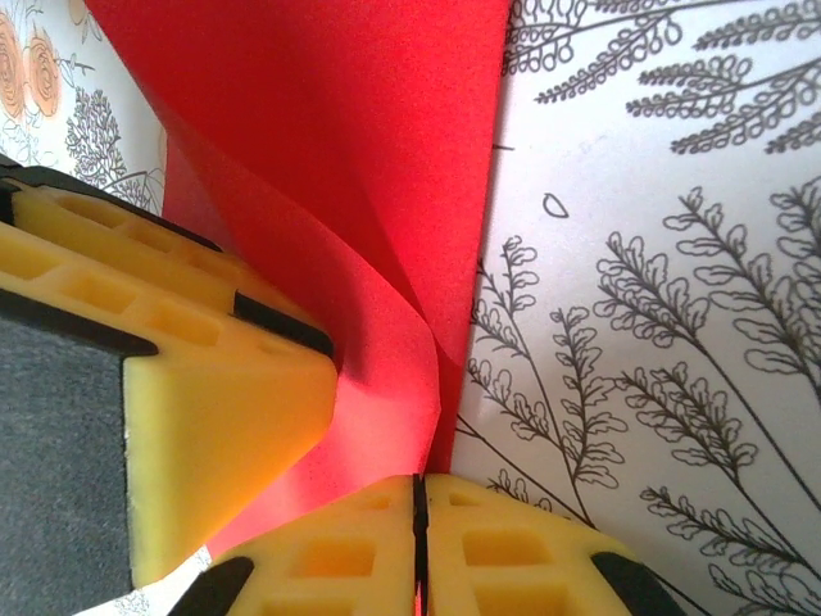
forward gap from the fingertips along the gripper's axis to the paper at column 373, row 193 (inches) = 0.6
